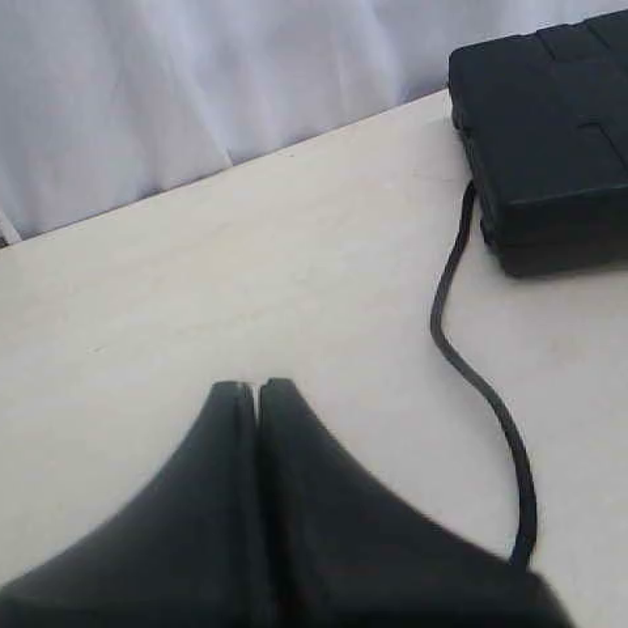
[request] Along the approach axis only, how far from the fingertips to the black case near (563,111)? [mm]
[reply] Around 349 millimeters
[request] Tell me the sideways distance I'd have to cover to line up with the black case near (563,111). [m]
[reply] Right by 0.207 meters
